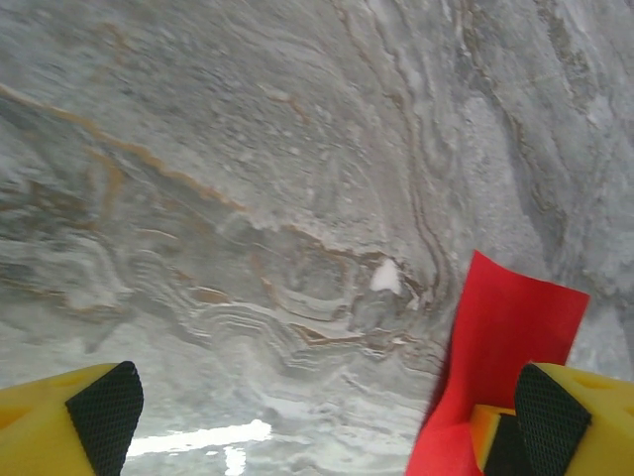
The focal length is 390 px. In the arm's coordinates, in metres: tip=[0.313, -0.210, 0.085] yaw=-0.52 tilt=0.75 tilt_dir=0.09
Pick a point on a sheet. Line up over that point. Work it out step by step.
Sheet: pixel (500, 347)
Spot straight below the gripper: (216, 322)
Gap right in the image ≈ 0.205 m
Gap up in the image ≈ -0.051 m
Image right, in the arm's axes = (cos(yaw), sin(yaw)) = (cos(-0.52), sin(-0.52)) = (0.868, -0.497)
Image up, in the arm's axes = (-sin(yaw), cos(yaw)) = (0.497, 0.868)
Move = gap right · image right + gap up · image up = 0.205 · (0.868, -0.497) + (-0.051) · (0.497, 0.868) = (0.153, -0.146) m
Goal = tip + move = (0.313, -0.210) + (0.153, -0.146) = (0.466, -0.356) m
Distance to move = √(0.153² + (-0.146)²) = 0.211 m
Lined up before the move (within 0.02 m)? 0.211 ≥ 0.02, so no
